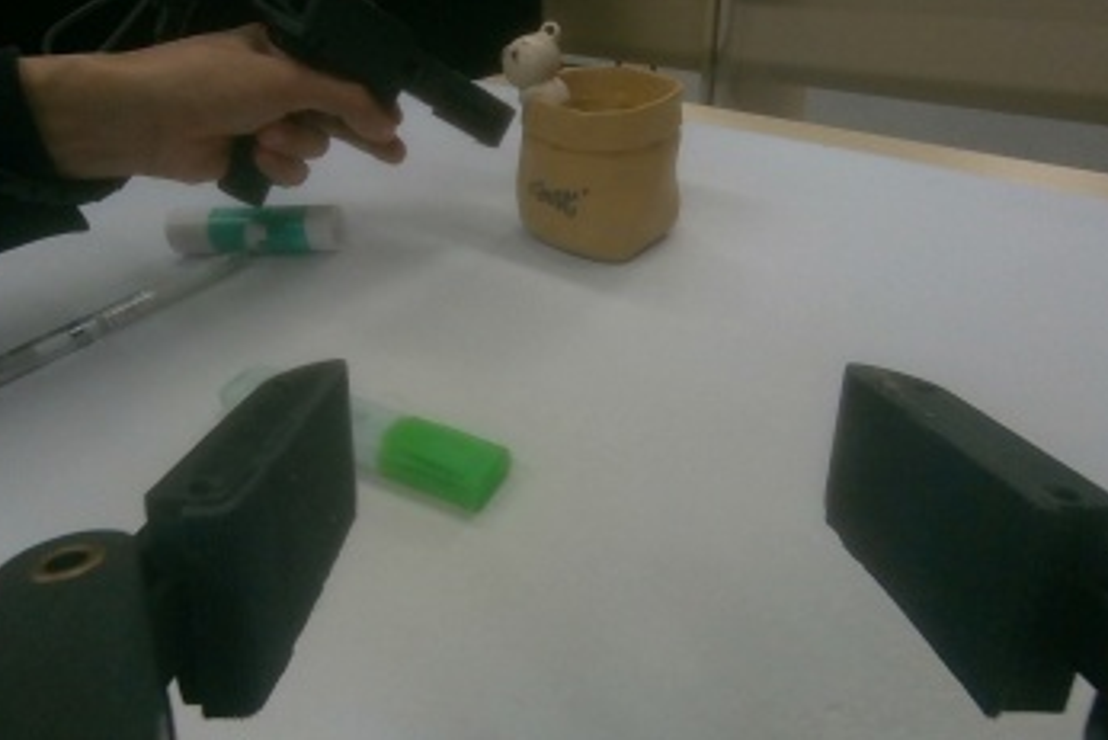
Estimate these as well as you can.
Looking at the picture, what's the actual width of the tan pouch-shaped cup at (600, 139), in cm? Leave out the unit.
7.6

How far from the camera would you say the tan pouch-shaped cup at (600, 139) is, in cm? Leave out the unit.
31.4

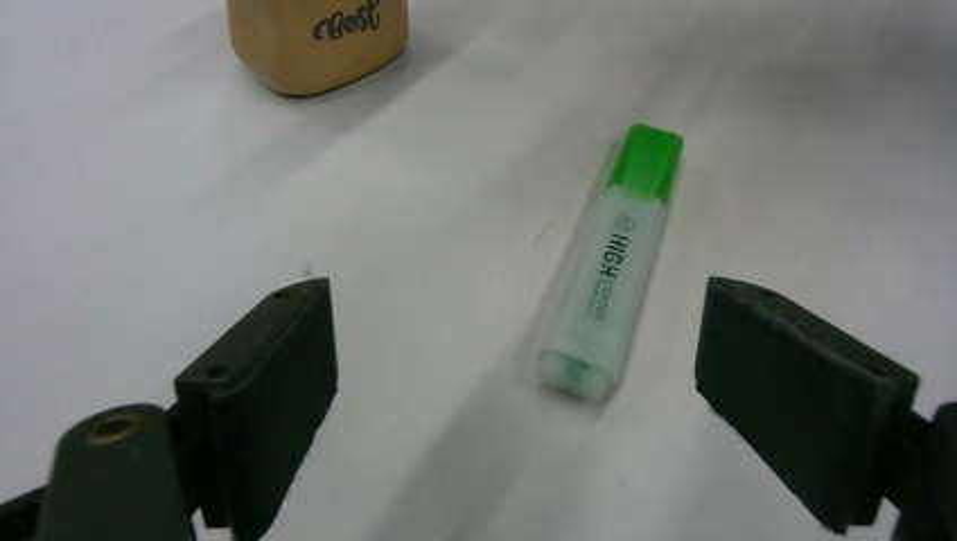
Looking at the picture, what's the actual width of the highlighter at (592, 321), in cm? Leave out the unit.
2.4

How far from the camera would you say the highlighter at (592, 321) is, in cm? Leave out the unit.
15.2

